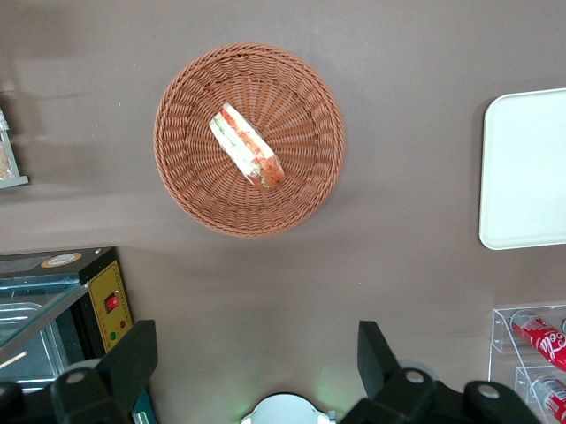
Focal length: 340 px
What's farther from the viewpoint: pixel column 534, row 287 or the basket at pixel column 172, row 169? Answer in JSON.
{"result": "pixel column 534, row 287"}

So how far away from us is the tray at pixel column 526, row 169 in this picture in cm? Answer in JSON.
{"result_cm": 57.7}

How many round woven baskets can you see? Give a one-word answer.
One

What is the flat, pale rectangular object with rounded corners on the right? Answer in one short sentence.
It is a cream-white tray.

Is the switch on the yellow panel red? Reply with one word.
Yes

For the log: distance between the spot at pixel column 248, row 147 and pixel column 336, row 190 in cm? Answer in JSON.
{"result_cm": 19.2}

